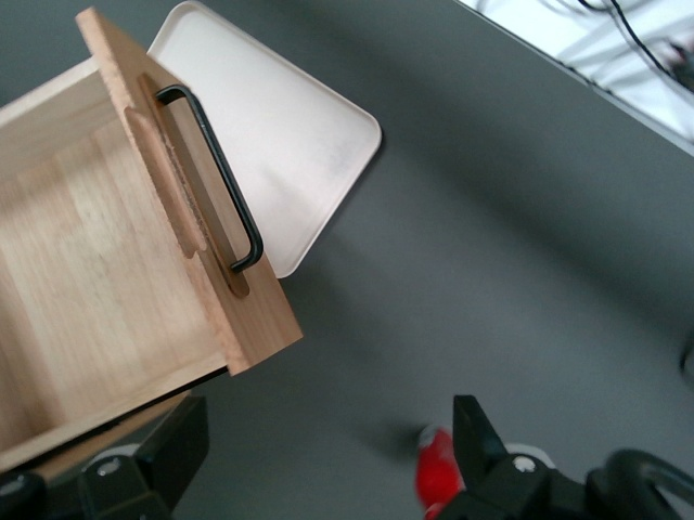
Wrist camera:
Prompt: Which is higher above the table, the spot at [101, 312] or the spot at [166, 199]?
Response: The one that's higher is the spot at [166, 199].

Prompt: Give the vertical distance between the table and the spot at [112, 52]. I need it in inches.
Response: The spot at [112, 52] is 12.0 in above the table.

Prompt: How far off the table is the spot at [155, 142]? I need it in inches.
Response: Relative to the table, the height of the spot at [155, 142] is 11.7 in.

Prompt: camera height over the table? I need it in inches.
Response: The camera is 22.8 in above the table.

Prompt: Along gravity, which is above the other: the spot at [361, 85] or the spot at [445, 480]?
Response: The one that's higher is the spot at [445, 480].

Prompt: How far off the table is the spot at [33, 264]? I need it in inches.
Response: Relative to the table, the height of the spot at [33, 264] is 8.6 in.

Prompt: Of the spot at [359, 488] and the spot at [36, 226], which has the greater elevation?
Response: Of the spot at [359, 488] and the spot at [36, 226], the spot at [36, 226] is higher.

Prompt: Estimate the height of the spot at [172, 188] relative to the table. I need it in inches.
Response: Relative to the table, the height of the spot at [172, 188] is 11.7 in.

